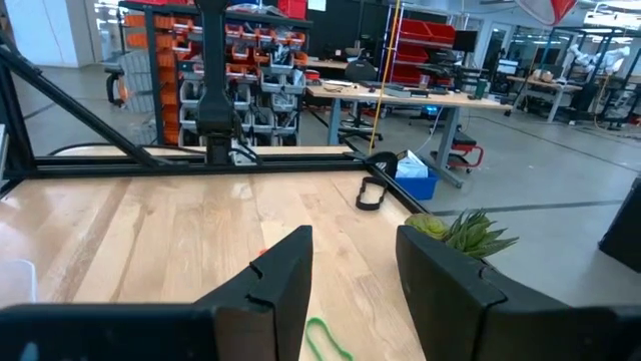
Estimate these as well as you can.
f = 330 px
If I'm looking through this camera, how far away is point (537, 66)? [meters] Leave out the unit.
5.14
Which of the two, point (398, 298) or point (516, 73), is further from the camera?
point (516, 73)
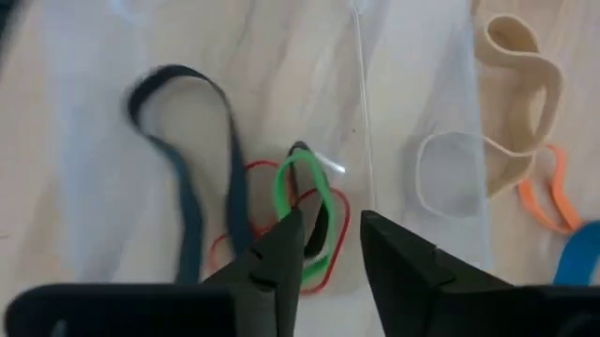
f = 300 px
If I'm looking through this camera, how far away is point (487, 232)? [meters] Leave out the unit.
0.17
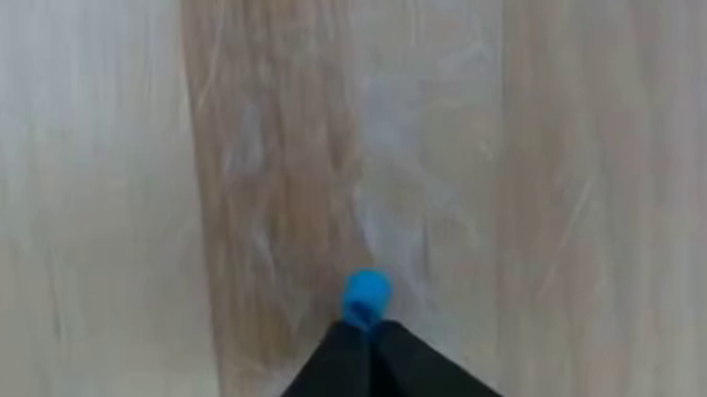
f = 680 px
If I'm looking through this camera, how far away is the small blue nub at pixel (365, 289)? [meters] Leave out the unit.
0.11
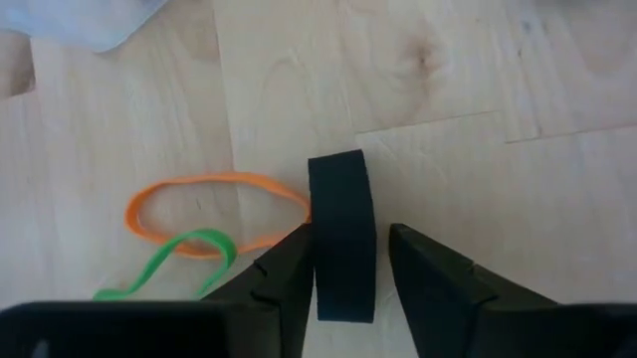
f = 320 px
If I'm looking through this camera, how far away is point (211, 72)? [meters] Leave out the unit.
0.12
